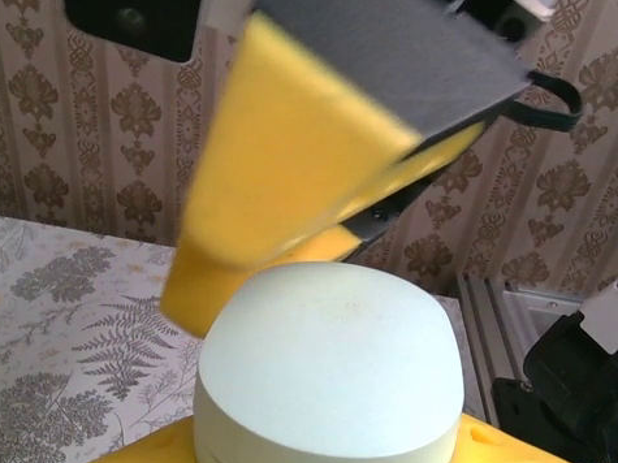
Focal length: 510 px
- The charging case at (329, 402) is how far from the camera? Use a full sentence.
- The depth at the charging case at (329, 402) is 6.8 centimeters.
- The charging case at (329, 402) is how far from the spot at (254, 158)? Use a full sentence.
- The direct distance between the spot at (254, 158) and the charging case at (329, 402) works out to 4.0 centimeters.
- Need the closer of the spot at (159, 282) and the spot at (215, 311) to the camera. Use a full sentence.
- In this photo, of the spot at (159, 282) and the spot at (215, 311), the one closer to the camera is the spot at (215, 311).
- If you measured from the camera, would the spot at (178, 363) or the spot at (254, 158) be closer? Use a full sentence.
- Out of the spot at (178, 363) and the spot at (254, 158), closest to the camera is the spot at (254, 158).
